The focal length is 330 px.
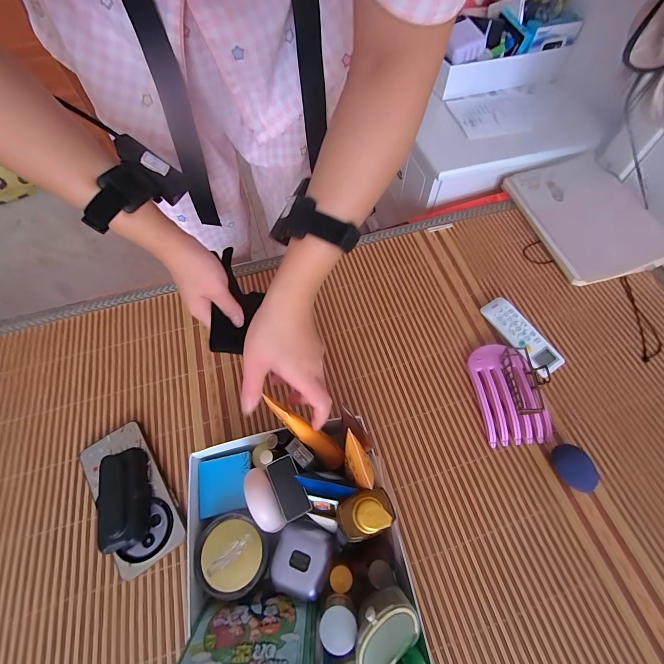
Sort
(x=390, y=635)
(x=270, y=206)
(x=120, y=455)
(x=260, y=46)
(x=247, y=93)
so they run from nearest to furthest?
1. (x=390, y=635)
2. (x=260, y=46)
3. (x=247, y=93)
4. (x=120, y=455)
5. (x=270, y=206)

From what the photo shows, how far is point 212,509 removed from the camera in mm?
371

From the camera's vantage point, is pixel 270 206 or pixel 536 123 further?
pixel 536 123

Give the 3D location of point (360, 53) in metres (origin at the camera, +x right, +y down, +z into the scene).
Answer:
(0.020, -0.194, 0.225)

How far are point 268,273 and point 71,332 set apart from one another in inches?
14.25

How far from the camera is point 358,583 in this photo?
12.78 inches

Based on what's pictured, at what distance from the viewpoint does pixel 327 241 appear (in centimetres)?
27.3

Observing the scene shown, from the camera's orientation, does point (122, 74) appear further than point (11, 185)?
No

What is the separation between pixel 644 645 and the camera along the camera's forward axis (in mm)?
334

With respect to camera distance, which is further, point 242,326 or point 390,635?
point 242,326

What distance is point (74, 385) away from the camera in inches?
21.78

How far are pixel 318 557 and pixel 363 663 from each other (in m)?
0.092

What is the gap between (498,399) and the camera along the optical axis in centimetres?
44.1

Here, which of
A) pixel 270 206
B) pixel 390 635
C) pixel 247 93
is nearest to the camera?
pixel 390 635

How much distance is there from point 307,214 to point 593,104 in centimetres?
73.8

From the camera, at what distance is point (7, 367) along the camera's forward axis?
51.9cm

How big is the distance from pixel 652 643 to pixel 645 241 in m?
0.573

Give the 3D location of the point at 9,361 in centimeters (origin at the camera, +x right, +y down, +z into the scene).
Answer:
(-51.9, 4.7, 52.4)

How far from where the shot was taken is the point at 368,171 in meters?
0.265

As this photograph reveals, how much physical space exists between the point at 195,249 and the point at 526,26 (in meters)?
0.836

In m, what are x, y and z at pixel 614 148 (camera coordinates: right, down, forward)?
(0.536, -0.349, 0.617)

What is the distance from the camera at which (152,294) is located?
0.557m

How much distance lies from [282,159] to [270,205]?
3.65 inches
